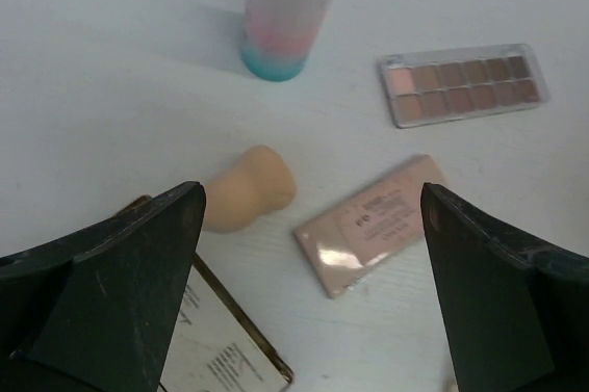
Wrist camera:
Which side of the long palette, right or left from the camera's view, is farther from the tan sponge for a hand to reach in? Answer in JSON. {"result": "right"}
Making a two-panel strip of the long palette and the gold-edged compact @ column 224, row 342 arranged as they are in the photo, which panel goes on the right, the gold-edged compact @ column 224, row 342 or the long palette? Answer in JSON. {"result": "the long palette"}
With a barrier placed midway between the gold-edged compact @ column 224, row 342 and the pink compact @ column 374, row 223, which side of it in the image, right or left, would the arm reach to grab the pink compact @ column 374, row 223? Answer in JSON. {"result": "right"}
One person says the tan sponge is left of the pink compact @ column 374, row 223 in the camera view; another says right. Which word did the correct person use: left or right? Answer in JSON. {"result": "left"}
